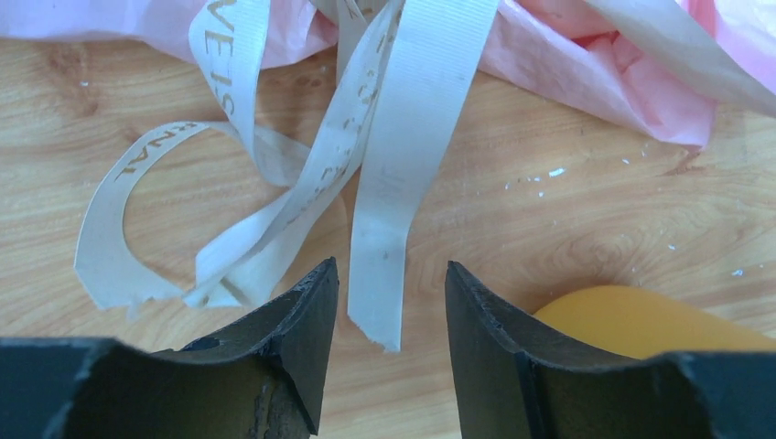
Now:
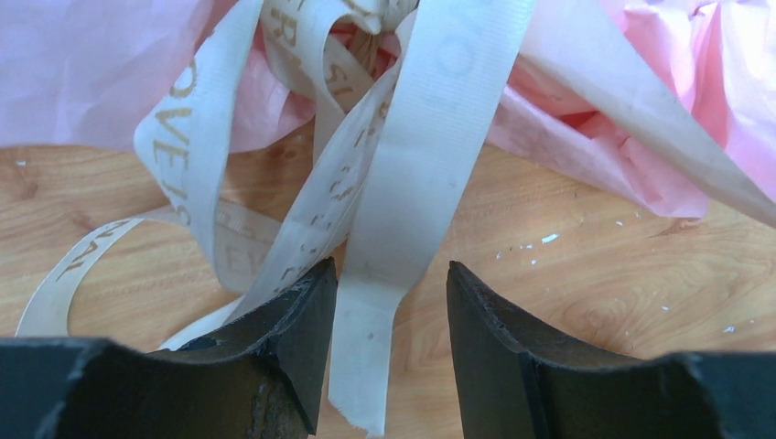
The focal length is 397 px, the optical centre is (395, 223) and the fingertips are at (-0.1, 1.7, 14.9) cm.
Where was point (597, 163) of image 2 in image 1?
[595, 78]
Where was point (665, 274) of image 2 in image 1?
[672, 214]
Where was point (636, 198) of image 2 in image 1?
[635, 118]
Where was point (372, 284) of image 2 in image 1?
[387, 198]
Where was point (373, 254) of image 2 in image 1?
[390, 157]
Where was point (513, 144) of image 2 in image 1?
[520, 72]
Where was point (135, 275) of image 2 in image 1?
[178, 188]
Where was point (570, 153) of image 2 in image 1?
[570, 68]
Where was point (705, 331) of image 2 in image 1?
[712, 273]
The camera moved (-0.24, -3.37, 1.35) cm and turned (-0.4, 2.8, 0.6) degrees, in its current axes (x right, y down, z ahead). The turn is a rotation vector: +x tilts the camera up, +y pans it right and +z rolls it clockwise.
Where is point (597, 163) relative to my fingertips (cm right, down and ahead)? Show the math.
Match in image 1: (595, 78)
Lens distortion: small
With the camera's turn undone = (595, 78) rotated by (0.4, -2.8, -0.6) degrees = (570, 76)
Shift in y = 76 - 163 = -87 px
Pixels from centre = 76 - 223 = -147 px
Depth = (focal length × move down - pixels from centre × move ahead) / shift = (397 × (-3.37) - (-147) × 1.35) / (-87) = (-1337.89 - (-198.45)) / (-87) = -1139.44 / (-87) = 13.1 cm
Right of the camera = (x - centre x) × depth / focal length = (597 - 395) × 13.1 / 397 = 6.7 cm
Down from the camera = (y - centre y) × depth / focal length = (163 - 223) × 13.1 / 397 = -2.0 cm
From the fingertips = (right, down, depth) - fingertips = (6.7, -2.0, 13.1) - (-0.1, 1.7, 14.9) = (6.8, -3.7, -1.8) cm
Between the fingers? no
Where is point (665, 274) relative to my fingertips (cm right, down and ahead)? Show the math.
Match in image 1: (672, 214)
Lens distortion: small
With the camera's turn undone = (672, 214) rotated by (0.4, -2.8, -0.6) degrees = (644, 209)
Shift in y = 209 - 274 = -65 px
Pixels from centre = 209 - 223 = -14 px
Depth = (focal length × move down - pixels from centre × move ahead) / shift = (397 × (-3.37) - (-14) × 1.35) / (-65) = (-1337.89 - (-18.9)) / (-65) = -1318.99 / (-65) = 20.3 cm
Right of the camera ≈ 14.0 cm
Down from the camera ≈ 2.7 cm
From the fingertips = (right, down, depth) - fingertips = (14.0, 2.7, 20.3) - (-0.1, 1.7, 14.9) = (14.1, 1.0, 5.4) cm
Between the fingers? no
